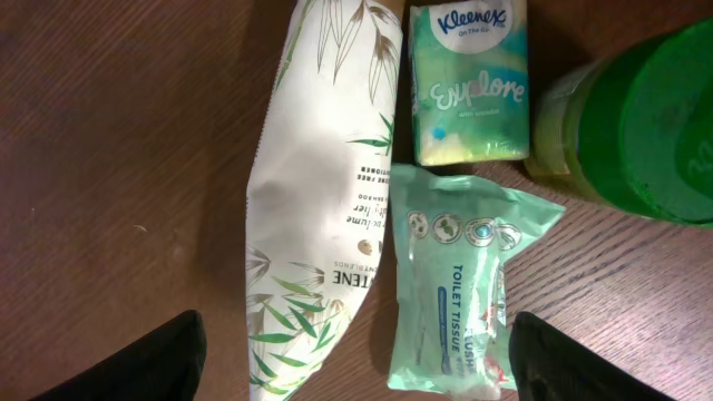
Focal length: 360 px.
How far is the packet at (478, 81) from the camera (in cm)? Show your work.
Real size ~ 5.1 cm
Opposite edges: (412, 84), (527, 80)
Size in the image = sqrt((527 - 412)**2 + (84 - 80)**2) = 115 px
Depth = focal length * real size / size in the image = 360 * 5.1 / 115 = 16.0 cm
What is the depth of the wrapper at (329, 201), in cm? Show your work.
Real size ~ 6.3 cm
Opposite edges: (246, 194), (386, 207)
Size in the image = sqrt((386 - 246)**2 + (207 - 194)**2) = 141 px
Depth = focal length * real size / size in the image = 360 * 6.3 / 141 = 16.1 cm
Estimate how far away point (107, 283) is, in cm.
22.1
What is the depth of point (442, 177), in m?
0.17
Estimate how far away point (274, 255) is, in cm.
15.4
